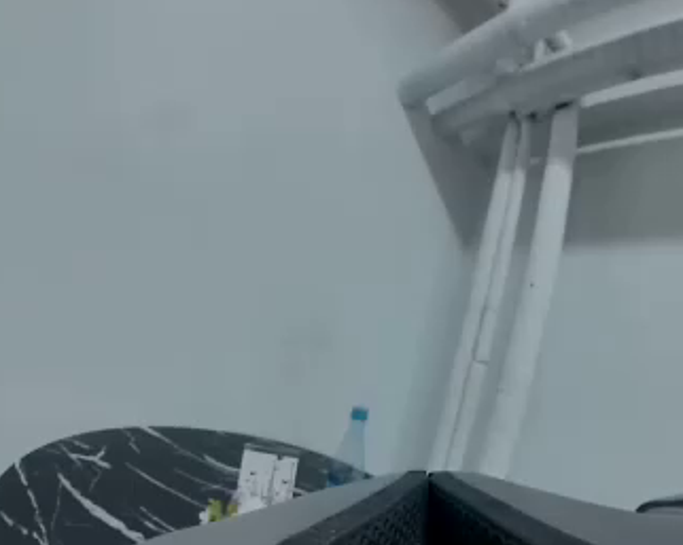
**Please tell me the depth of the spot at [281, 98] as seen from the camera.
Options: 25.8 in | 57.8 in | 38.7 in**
38.7 in

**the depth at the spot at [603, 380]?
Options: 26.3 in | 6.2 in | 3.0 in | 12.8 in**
26.3 in

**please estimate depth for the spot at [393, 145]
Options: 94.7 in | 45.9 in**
45.9 in

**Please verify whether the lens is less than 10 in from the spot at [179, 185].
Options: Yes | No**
No

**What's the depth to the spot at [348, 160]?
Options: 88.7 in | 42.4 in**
42.4 in

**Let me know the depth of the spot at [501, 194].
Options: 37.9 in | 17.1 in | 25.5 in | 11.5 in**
37.9 in

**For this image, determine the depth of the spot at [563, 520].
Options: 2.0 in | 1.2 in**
2.0 in

